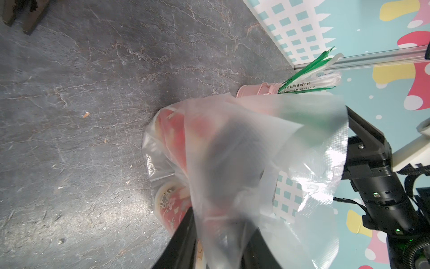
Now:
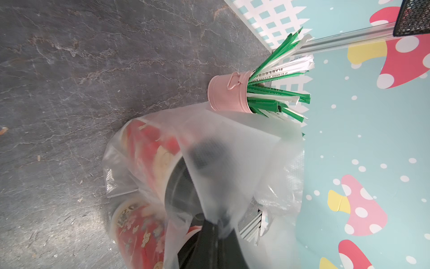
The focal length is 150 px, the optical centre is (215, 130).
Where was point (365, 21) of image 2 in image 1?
[393, 43]
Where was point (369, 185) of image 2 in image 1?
hidden
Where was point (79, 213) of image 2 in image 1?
[125, 194]
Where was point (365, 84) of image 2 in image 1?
[390, 104]
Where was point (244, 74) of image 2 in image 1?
[273, 85]
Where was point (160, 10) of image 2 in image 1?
[205, 25]
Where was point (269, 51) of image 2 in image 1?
[292, 66]
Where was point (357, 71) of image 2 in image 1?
[382, 91]
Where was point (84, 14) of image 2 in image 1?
[151, 27]
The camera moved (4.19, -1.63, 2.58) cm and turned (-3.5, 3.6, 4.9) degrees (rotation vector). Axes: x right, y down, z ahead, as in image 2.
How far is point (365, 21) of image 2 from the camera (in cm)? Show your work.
In image 1: (393, 43)
Lens distortion: small, but non-square pixels can throw off triangulation
Depth by eye ~ 47.6 cm
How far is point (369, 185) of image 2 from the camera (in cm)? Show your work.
In image 1: hidden, so can't triangulate
Depth by eye ~ 51.0 cm
